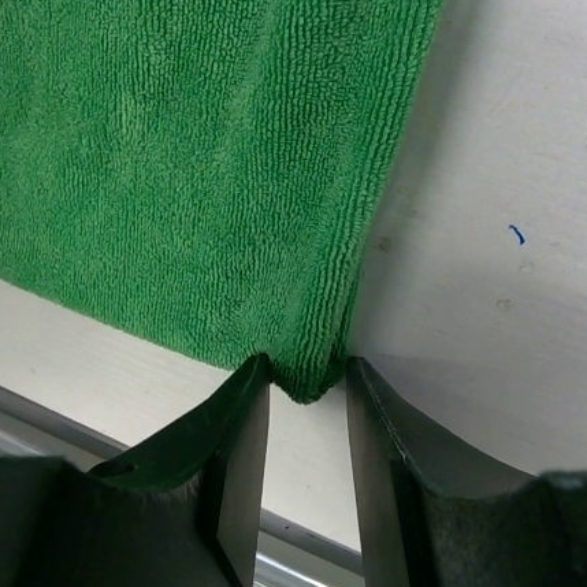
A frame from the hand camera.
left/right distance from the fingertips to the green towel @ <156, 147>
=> 3.6cm left
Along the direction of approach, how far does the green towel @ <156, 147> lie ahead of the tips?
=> 3.1cm
